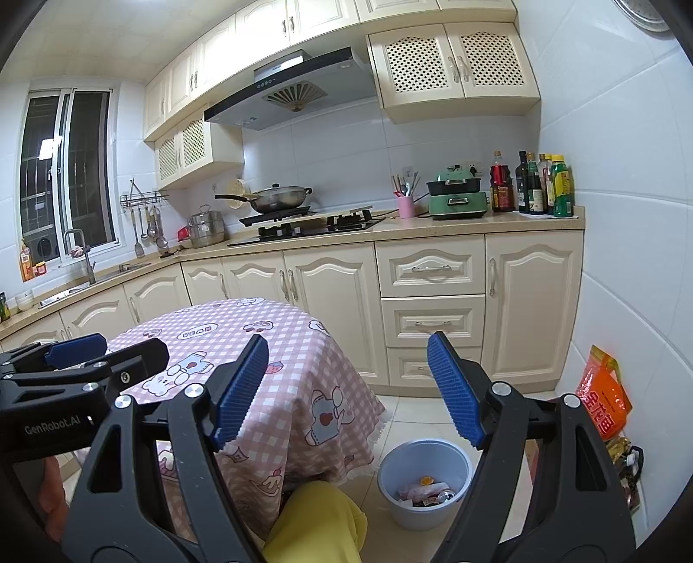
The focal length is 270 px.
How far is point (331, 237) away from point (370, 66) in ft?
2.940

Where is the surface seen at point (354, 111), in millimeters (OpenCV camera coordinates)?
(39, -921, 1402)

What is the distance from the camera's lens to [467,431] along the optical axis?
7.3 centimetres

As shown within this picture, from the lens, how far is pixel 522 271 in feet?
2.687

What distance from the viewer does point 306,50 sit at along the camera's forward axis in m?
1.060

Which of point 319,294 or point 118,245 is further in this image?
point 118,245

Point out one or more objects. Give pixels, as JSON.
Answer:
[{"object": "orange bag", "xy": [604, 401]}]

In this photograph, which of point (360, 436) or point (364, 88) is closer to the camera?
point (360, 436)

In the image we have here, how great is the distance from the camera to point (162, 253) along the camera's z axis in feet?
5.706

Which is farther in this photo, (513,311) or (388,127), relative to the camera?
(388,127)

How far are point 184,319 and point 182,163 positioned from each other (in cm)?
155.2

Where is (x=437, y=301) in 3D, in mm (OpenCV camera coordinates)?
(335, 132, 962)

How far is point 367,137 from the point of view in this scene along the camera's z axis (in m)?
1.421

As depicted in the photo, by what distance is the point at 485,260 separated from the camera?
85.9 centimetres

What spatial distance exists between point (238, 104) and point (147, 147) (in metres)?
1.206

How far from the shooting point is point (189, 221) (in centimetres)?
167.8

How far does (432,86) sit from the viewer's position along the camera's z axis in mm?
959

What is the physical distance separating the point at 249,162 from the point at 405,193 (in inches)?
45.30
